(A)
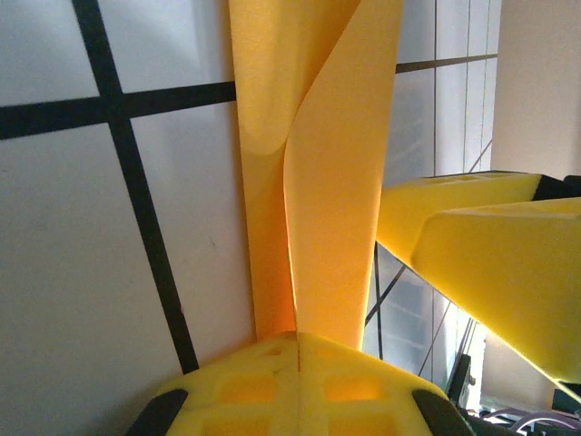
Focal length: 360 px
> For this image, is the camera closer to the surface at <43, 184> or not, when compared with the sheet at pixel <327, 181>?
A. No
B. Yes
B
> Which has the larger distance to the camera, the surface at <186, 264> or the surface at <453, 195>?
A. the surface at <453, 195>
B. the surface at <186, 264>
A
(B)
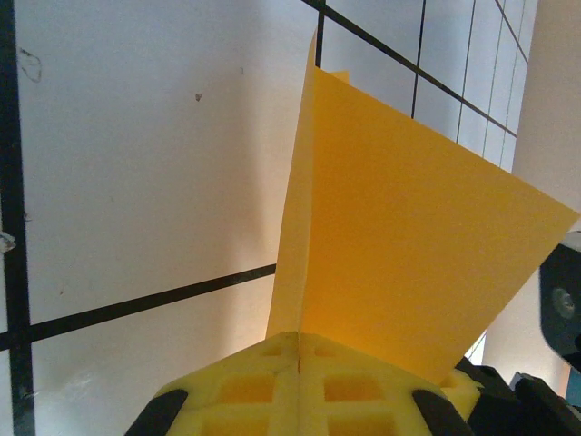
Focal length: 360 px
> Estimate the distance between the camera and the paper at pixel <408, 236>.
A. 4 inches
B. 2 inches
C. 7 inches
A
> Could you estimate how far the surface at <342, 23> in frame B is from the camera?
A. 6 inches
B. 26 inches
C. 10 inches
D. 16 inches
A
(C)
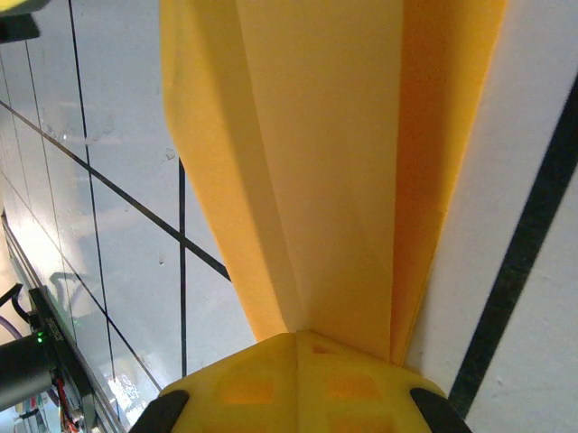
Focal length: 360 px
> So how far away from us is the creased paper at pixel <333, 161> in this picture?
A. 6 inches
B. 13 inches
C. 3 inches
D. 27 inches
C
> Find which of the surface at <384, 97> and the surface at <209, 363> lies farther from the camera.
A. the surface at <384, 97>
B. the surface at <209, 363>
B
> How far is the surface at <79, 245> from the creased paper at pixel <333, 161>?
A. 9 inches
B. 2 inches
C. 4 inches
A
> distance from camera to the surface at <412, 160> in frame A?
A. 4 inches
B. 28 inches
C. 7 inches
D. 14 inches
C
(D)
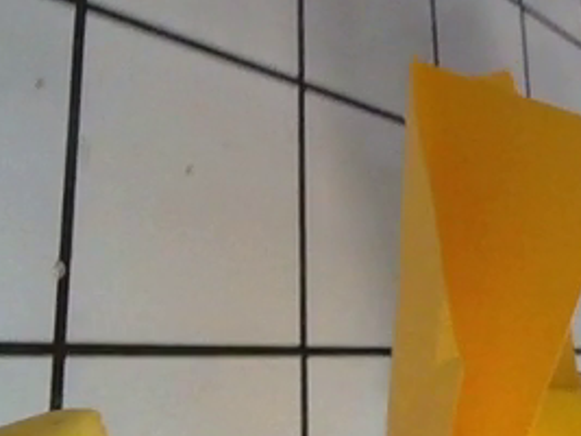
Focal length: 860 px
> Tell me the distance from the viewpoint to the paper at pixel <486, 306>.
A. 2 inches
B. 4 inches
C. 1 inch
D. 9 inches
D
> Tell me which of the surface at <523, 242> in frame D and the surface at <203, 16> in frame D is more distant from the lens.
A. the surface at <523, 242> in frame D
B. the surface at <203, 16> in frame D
B
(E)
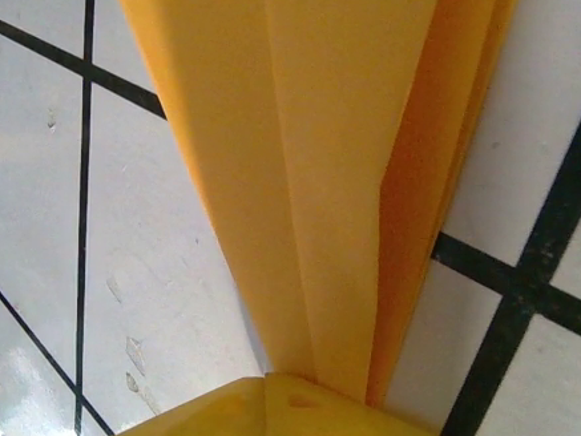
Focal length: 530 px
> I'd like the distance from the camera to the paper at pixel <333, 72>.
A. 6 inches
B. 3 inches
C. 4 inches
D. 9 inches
B
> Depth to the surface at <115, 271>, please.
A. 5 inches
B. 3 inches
A
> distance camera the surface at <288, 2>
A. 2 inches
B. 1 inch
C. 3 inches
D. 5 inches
C
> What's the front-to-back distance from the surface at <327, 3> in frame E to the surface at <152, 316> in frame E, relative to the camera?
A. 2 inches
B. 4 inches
A
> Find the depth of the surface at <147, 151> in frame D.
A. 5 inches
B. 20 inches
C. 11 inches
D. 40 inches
C
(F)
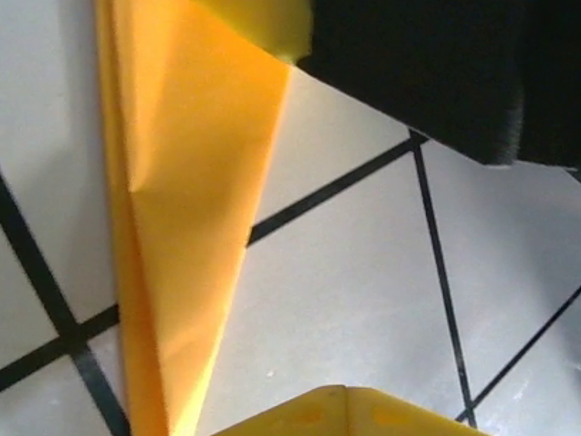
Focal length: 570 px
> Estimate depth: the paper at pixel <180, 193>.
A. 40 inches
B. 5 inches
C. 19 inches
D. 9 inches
B
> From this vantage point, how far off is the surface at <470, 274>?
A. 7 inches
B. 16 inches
A
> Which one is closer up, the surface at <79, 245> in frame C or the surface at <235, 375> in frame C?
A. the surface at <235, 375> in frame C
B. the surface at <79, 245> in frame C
A
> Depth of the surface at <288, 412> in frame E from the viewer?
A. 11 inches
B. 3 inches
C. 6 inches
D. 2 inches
B
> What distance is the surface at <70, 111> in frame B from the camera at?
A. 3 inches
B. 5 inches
A
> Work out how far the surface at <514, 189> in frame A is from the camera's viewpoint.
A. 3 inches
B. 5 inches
B
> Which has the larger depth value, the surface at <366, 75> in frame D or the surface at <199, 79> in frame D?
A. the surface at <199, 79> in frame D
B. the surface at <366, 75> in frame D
B
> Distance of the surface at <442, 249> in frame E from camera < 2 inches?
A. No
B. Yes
A
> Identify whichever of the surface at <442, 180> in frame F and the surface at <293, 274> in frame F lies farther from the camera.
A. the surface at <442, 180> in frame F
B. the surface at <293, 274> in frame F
A
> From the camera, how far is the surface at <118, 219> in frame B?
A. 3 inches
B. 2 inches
A
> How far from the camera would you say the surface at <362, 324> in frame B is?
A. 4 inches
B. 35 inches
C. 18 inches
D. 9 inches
A
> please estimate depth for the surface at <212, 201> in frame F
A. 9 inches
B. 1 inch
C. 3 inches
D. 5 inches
D
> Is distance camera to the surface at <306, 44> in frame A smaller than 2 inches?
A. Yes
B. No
B
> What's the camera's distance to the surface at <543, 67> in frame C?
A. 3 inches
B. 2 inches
B
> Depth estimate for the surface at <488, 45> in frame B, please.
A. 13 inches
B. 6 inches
A
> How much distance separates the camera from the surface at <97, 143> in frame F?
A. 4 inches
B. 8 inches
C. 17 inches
A
